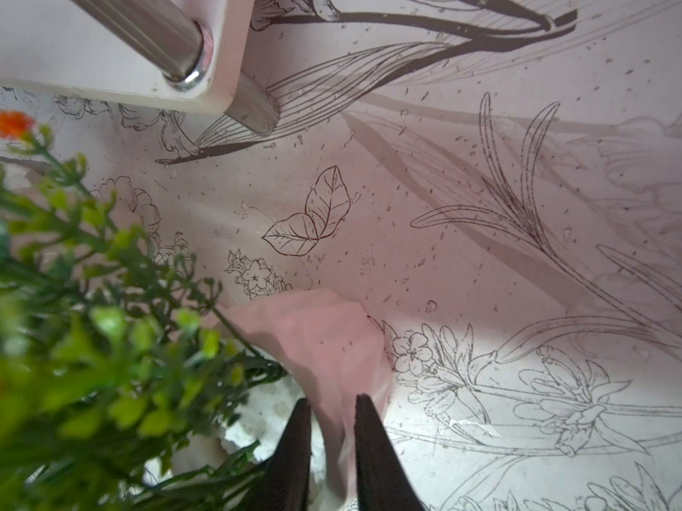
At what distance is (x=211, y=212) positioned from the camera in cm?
20.7

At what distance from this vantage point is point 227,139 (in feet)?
0.66

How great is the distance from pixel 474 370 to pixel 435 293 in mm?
41

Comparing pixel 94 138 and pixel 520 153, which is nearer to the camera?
pixel 520 153

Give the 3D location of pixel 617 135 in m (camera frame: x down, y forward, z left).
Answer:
(-0.050, 0.131, -0.123)

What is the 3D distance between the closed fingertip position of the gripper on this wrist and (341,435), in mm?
8

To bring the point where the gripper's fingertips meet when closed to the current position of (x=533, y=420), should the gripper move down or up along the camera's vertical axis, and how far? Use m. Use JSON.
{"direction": "down", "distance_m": 0.024}

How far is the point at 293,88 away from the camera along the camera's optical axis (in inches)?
7.28

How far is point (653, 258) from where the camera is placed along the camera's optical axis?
0.13 m

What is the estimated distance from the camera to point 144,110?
23.0 cm

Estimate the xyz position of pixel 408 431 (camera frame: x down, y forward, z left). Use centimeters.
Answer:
(9.0, 16.1, -3.6)

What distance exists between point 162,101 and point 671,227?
23.7cm

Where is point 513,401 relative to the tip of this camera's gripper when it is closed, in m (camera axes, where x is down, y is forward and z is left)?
(0.018, 0.049, -0.087)

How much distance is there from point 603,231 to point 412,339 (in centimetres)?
9.9

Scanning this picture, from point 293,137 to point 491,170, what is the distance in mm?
118

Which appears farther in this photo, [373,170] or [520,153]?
[373,170]

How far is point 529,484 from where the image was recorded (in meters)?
0.14

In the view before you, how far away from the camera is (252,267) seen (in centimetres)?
19.5

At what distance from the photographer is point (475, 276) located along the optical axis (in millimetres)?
150

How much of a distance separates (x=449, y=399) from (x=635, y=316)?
8.8 cm

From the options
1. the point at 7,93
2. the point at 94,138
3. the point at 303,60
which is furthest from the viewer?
the point at 7,93

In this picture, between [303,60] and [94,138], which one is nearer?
[303,60]

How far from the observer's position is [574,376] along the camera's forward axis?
137 millimetres

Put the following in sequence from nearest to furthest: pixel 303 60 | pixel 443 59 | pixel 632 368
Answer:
pixel 632 368
pixel 443 59
pixel 303 60

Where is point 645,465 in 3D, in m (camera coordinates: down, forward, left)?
(0.084, 0.129, -0.130)

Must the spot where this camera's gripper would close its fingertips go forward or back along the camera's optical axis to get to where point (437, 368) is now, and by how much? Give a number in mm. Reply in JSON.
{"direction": "forward", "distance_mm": 60}

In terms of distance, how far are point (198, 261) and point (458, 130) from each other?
18.8 centimetres
